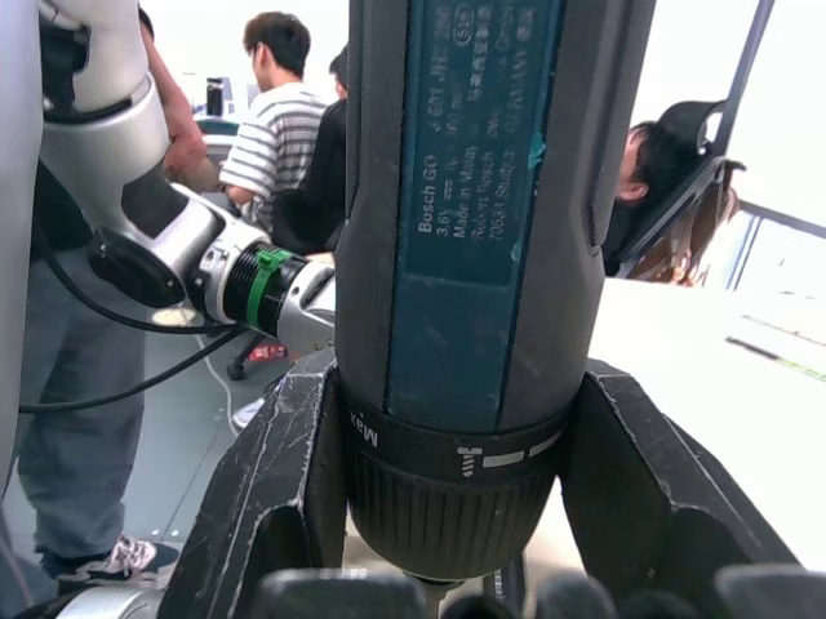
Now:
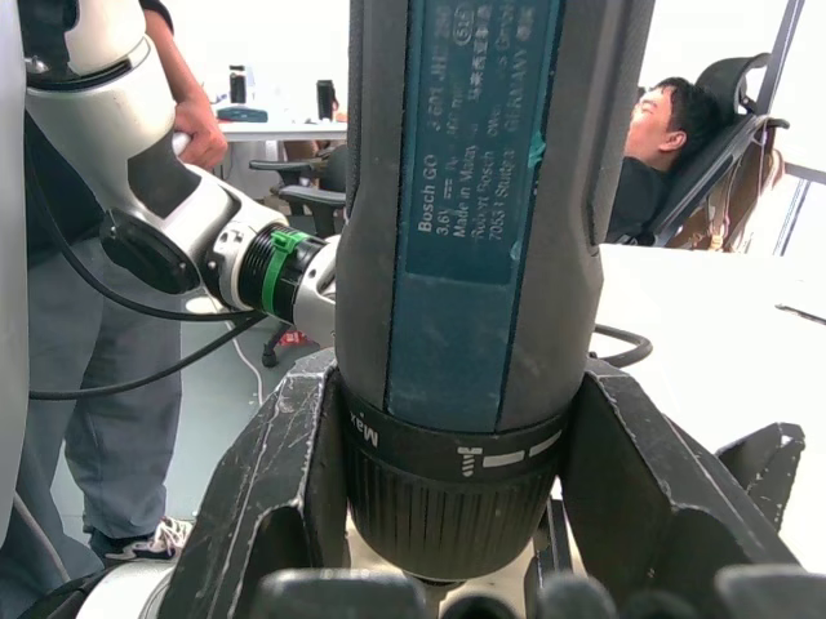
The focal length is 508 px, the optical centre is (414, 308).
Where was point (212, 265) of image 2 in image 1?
[198, 281]
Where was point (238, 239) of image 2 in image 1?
[223, 257]
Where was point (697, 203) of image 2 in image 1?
[660, 235]
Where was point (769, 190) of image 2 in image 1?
[725, 225]
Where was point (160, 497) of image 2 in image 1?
[118, 514]
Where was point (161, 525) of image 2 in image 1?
[119, 544]
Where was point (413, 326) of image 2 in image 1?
moved
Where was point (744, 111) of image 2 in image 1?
[703, 152]
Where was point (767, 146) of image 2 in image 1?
[723, 184]
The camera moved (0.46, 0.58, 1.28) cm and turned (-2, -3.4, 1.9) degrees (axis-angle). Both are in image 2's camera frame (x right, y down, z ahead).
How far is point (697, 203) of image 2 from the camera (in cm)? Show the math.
Match in image 1: (660, 235)
Lens distortion: small
Corrected for the turn = (660, 235) rotated by (2, 3.4, -1.9) degrees = (697, 205)
Shift in y = 205 - 203 = 2 px, too small to triangulate
Estimated depth ≈ 112.9 cm
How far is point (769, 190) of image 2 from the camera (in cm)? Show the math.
Match in image 1: (725, 225)
Lens distortion: small
Corrected for the turn = (725, 225) rotated by (2, 3.4, -1.9) degrees = (767, 192)
Shift in x = 767 - 769 = -2 px, too small to triangulate
Estimated depth ≈ 113.8 cm
